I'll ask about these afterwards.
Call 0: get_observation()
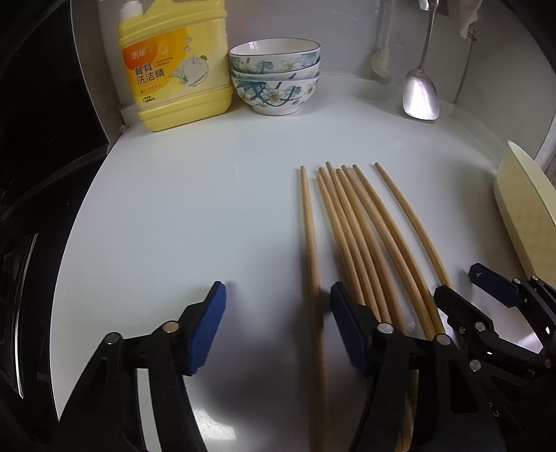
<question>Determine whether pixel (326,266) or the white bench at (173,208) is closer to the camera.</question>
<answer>Pixel (326,266), it seems.</answer>
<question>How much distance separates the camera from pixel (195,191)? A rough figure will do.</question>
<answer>0.18 m from the camera.</answer>
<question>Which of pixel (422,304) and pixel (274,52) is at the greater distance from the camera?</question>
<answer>I think pixel (274,52).</answer>
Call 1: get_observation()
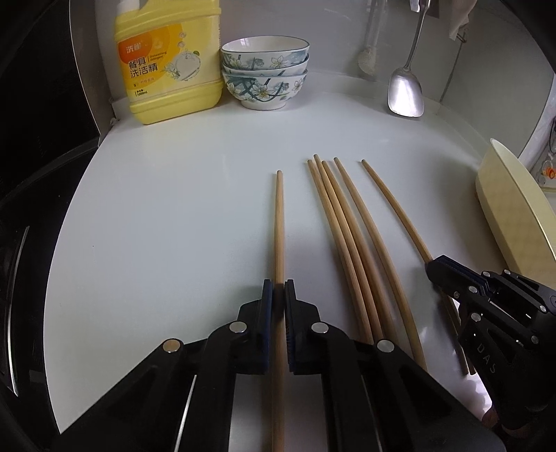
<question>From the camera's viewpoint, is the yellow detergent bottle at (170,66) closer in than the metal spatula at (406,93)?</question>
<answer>yes</answer>
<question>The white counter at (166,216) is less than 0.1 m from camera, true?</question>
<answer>no</answer>
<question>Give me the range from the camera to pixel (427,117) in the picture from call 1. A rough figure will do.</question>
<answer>I'd estimate 0.36 m.</answer>
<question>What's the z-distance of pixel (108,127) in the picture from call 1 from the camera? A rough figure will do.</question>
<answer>It's about 0.24 m away.</answer>
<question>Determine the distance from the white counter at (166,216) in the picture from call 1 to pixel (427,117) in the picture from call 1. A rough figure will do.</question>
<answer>My estimate is 0.55 m.</answer>
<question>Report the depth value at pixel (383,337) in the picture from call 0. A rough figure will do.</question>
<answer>Its depth is about 0.07 m.</answer>
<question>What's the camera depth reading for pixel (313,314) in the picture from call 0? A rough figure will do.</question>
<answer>Approximately 0.12 m.</answer>
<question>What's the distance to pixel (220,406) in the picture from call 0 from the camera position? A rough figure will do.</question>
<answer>The depth is 0.09 m.</answer>
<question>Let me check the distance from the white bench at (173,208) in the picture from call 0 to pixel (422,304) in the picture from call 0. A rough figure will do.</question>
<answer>Estimated: 0.20 m.</answer>
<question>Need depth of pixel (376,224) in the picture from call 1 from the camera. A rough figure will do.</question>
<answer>It's roughly 0.17 m from the lens.</answer>
